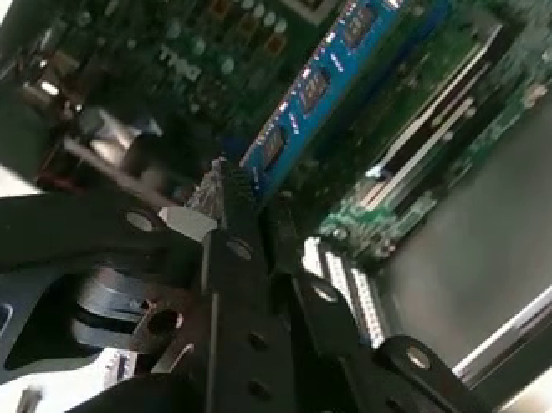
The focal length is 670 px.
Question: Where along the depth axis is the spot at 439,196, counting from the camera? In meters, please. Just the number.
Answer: 0.427

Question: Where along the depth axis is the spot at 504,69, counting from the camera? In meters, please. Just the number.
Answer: 0.393

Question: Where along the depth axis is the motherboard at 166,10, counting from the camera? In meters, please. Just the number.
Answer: 0.367

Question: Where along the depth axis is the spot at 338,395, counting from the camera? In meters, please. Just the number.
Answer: 0.099

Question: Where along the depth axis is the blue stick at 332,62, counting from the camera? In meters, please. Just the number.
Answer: 0.153

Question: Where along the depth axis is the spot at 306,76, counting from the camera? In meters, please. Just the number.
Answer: 0.157

